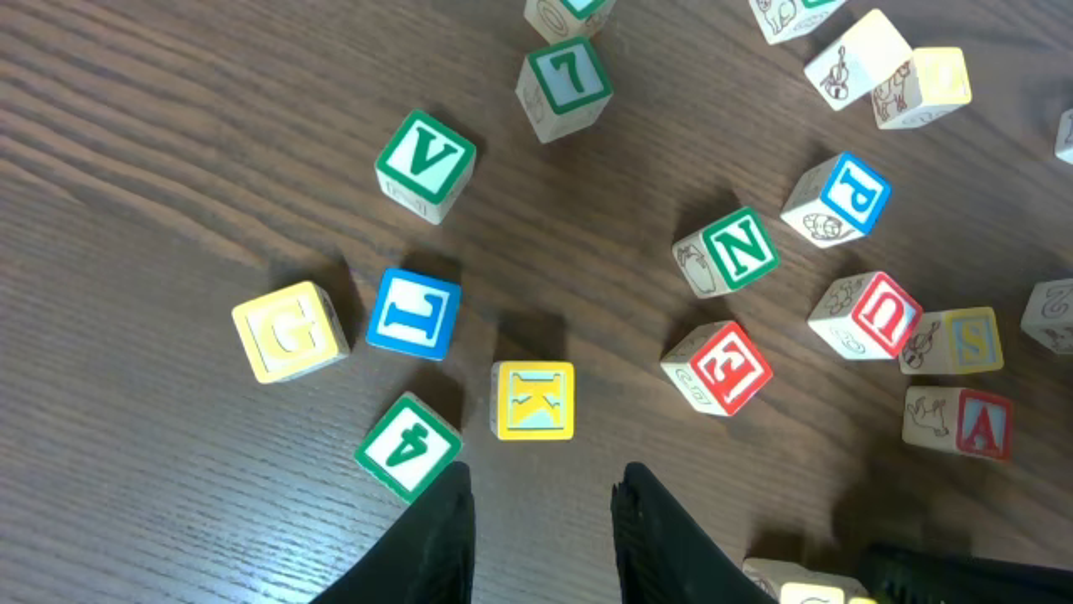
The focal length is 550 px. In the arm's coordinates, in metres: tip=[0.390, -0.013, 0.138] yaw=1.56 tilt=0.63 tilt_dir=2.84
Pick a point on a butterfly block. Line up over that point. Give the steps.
Butterfly block: pixel (411, 445)
Going straight down, the gripper lands at: (467, 427)
Gap right in the picture ≈ -0.023 m
Gap up in the picture ≈ -0.004 m
Picture right, in the arm's axes = (cos(yaw), sin(yaw)) = (cos(1.56), sin(1.56)) = (0.011, 1.000)
Picture up, in the arm's axes = (-sin(yaw), cos(yaw)) = (-1.000, 0.011)
Move = gap right × picture right + gap up × picture up = -0.023 × (0.011, 1.000) + (-0.004) × (-1.000, 0.011) = (0.004, -0.023) m
New position = tip + move = (0.390, -0.013) + (0.004, -0.023) = (0.394, -0.036) m
Length of the move = √(0.004² + (-0.023)²) = 0.023 m
Lined up already (within 0.02 m)? 0.023 ≥ 0.02, so no
